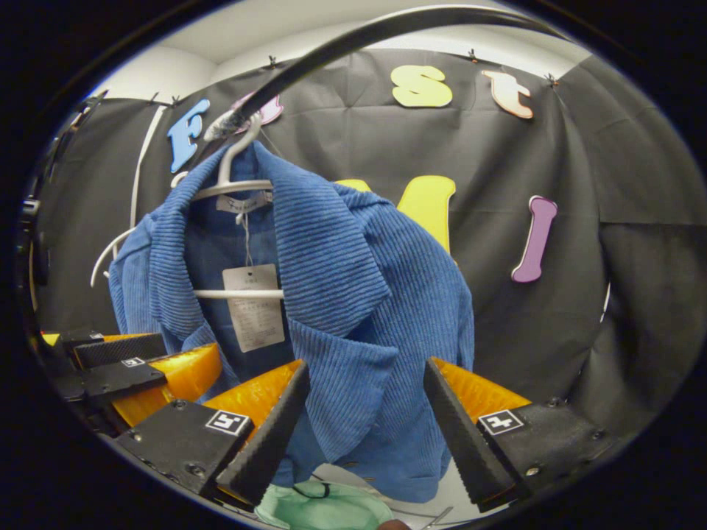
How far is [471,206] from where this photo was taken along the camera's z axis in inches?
21.38

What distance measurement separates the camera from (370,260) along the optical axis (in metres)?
0.146

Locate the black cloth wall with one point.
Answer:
[593,294]

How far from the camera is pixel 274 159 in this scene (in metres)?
0.145

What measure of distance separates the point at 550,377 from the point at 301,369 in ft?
3.318

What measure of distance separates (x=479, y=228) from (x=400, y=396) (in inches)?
21.26

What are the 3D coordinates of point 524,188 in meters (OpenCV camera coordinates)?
(0.487, -0.257, 0.514)

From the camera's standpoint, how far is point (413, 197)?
0.547 metres

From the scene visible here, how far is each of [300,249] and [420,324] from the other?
9.7cm

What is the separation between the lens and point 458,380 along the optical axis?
102 mm

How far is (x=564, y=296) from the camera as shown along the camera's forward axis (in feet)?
1.774

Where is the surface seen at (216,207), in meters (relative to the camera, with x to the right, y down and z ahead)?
(-0.117, -0.055, 0.172)

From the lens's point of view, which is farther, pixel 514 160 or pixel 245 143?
pixel 514 160

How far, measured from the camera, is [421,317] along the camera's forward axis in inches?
6.01

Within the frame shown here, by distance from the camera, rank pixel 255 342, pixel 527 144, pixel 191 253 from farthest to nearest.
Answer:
pixel 527 144 → pixel 255 342 → pixel 191 253

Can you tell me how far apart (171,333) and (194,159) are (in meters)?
0.803

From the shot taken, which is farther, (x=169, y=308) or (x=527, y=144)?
(x=527, y=144)

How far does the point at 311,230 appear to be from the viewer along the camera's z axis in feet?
0.446
